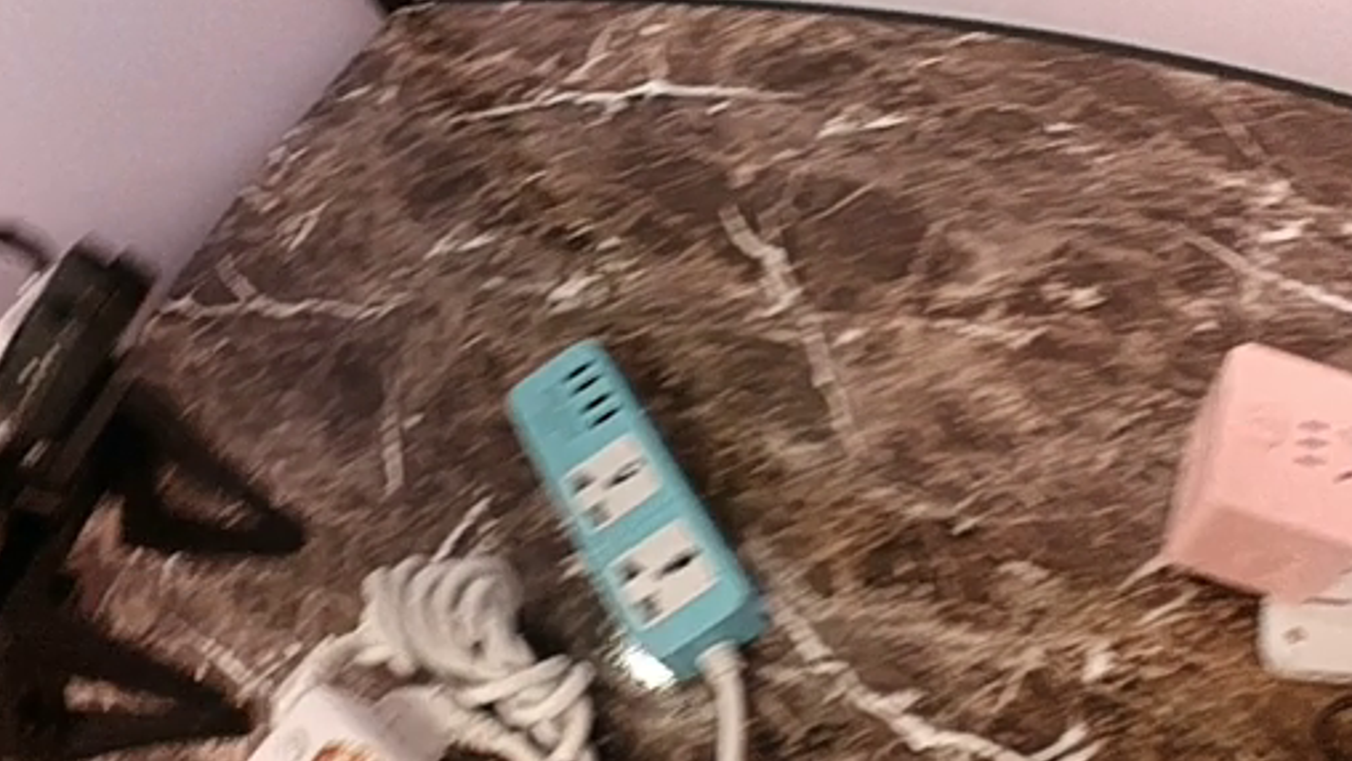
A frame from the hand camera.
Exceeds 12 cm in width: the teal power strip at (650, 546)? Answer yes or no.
no
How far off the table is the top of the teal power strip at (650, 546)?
The top of the teal power strip at (650, 546) is 3.1 cm above the table.
